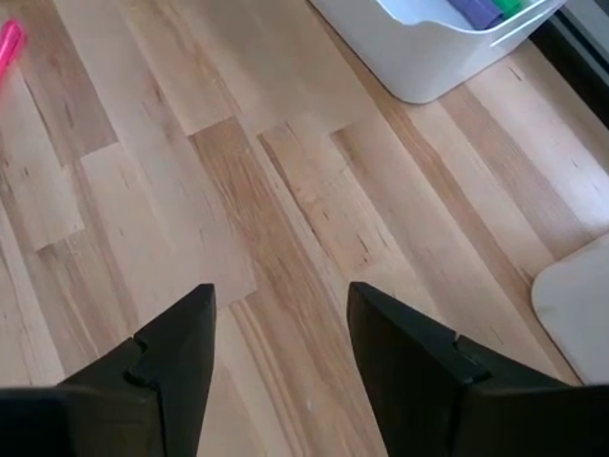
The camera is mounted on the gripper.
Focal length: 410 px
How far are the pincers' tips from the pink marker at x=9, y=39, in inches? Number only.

12.3

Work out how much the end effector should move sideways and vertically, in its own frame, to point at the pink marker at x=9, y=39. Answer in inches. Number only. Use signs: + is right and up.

-7.4, 3.2

